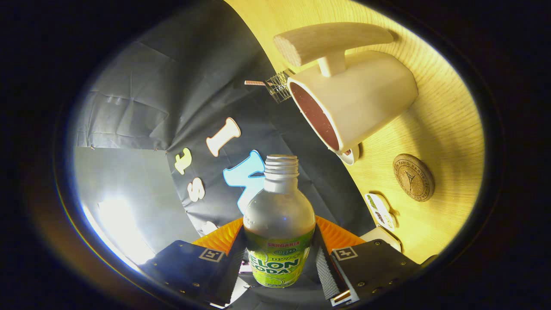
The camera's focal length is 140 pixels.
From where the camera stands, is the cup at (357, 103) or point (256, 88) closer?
It looks like the cup at (357, 103) is nearer.
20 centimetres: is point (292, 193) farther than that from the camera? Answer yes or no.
no
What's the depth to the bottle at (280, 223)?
About 9.2 centimetres from the camera.
